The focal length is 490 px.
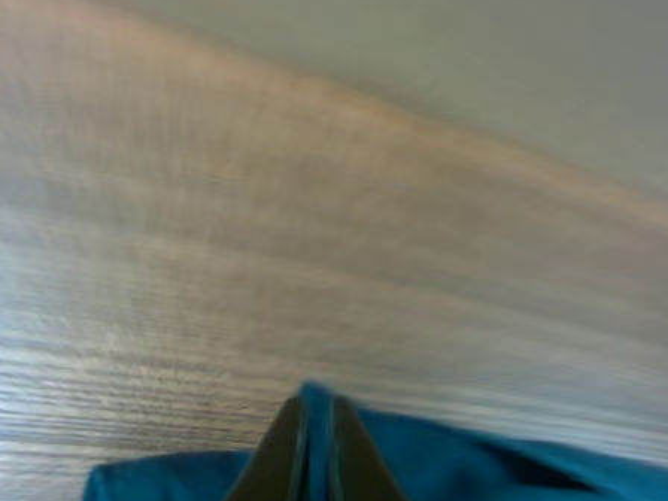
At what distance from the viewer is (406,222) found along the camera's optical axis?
0.219m

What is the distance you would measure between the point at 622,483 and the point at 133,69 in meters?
0.271

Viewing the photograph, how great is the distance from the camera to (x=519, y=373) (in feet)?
0.691

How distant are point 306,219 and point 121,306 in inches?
3.10

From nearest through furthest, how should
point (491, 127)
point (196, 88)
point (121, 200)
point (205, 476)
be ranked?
point (205, 476) < point (121, 200) < point (196, 88) < point (491, 127)

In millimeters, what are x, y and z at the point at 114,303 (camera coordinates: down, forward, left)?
(18, 162, 75)

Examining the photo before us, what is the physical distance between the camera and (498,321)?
0.217 metres

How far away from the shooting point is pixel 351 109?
23.3 centimetres

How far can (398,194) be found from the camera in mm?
224

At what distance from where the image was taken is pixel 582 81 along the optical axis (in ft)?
0.713

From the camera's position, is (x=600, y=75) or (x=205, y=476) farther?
(x=600, y=75)

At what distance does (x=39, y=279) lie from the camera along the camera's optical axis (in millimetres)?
156

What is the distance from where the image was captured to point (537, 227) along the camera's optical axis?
9.76 inches

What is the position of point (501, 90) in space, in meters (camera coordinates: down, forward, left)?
(-0.075, 0.227, -0.078)

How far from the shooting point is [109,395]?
15.1 centimetres

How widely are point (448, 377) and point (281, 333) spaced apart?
7.1 cm

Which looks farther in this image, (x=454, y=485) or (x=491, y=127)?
(x=491, y=127)

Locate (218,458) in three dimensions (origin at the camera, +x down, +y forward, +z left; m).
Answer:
(0.067, 0.155, 0.037)

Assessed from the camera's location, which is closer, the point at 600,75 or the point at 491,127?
the point at 600,75

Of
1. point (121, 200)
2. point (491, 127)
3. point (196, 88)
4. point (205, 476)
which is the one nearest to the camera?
point (205, 476)

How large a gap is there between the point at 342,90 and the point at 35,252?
0.151m

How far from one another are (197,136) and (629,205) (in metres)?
0.243

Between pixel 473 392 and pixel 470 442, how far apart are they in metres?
0.019
